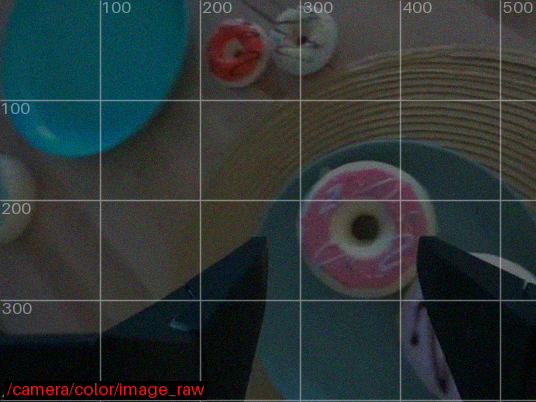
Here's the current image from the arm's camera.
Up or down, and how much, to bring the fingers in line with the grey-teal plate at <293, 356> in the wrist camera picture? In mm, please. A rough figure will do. Down 139 mm
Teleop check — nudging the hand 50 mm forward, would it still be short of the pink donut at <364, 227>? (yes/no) Yes
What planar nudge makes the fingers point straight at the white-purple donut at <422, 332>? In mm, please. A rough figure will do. Right 48 mm; down 87 mm
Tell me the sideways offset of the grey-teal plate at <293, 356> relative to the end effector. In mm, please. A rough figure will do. Left 26 mm
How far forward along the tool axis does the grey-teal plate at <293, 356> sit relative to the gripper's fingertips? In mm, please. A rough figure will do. Approximately 104 mm
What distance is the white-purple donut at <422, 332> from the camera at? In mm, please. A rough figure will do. Approximately 204 mm
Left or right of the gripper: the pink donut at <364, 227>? Right
